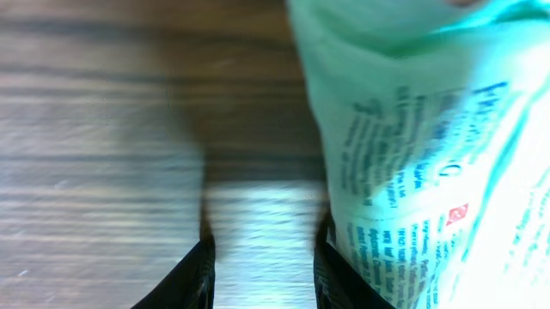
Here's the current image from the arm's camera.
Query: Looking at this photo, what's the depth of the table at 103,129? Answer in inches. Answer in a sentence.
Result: The range from the camera to the table at 103,129 is 2.9 in.
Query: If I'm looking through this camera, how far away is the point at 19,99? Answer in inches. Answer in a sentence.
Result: The image puts the point at 19,99 at a depth of 2.7 in.
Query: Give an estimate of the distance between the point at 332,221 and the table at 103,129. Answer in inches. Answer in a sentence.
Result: The distance from the point at 332,221 to the table at 103,129 is 2.9 in.
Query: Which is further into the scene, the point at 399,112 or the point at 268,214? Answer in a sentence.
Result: Measured from the camera, the farther of the point at 399,112 and the point at 268,214 is the point at 268,214.
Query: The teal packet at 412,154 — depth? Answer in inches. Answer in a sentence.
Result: The distance between the lens and the teal packet at 412,154 is 2.9 in.
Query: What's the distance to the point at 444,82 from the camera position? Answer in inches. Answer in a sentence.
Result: From the viewpoint of this photo, the point at 444,82 is 2.6 in away.
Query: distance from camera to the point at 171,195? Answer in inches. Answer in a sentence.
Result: From the lens, the point at 171,195 is about 3.4 in away.
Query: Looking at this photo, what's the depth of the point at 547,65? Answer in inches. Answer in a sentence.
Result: The distance from the camera to the point at 547,65 comes out to 2.5 in.
